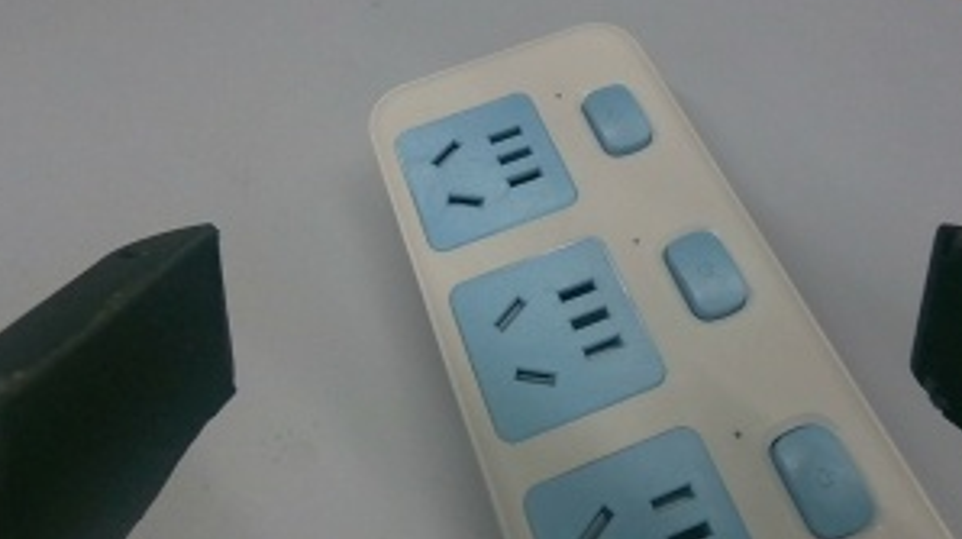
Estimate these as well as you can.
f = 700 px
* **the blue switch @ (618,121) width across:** 12 mm
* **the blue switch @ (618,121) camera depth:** 159 mm
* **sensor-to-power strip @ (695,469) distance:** 122 mm
